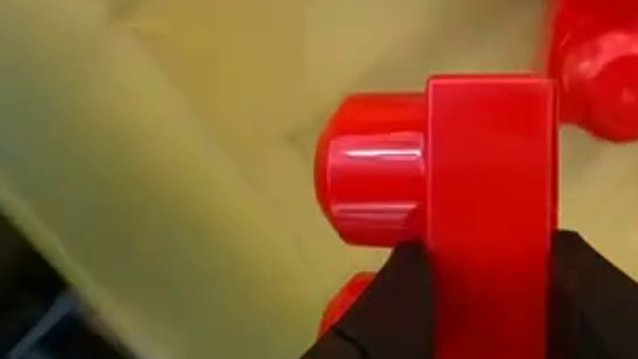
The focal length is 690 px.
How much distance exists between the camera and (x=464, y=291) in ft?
0.317

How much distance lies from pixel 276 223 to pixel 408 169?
4.63 inches

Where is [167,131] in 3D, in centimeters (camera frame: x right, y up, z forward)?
(-4.4, 1.4, 21.1)

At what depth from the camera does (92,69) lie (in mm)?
207

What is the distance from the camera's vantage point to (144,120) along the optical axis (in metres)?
0.211

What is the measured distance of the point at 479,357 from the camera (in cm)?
9.6

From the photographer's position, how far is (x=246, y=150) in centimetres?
20.9

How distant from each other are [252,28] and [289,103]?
0.91 inches

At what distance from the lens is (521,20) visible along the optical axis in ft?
0.576

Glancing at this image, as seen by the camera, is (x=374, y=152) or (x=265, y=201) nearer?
(x=374, y=152)

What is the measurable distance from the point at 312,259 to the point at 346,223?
111 mm

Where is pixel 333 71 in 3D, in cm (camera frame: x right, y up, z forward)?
(0.5, 3.0, 19.2)

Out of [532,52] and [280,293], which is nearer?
[532,52]

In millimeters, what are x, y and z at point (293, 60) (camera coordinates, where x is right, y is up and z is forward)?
(-7, 33, 194)

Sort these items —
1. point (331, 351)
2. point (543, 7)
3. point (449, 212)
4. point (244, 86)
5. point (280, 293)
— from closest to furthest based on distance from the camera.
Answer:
point (331, 351) → point (449, 212) → point (543, 7) → point (244, 86) → point (280, 293)

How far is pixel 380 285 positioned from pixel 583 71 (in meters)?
0.082

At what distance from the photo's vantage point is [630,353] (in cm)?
6.5

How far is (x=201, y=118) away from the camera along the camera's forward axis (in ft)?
0.679

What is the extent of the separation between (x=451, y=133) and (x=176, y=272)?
6.07 inches

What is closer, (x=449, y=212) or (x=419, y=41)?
(x=449, y=212)

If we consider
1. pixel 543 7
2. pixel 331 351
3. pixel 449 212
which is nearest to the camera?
pixel 331 351

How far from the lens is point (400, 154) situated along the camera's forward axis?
0.104 metres
